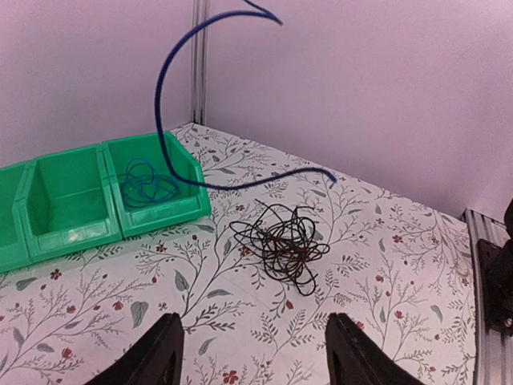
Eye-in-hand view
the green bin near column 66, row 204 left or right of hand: left
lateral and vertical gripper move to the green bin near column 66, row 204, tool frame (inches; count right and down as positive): (-11.9, 3.7)
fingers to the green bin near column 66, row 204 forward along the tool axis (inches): 10.2
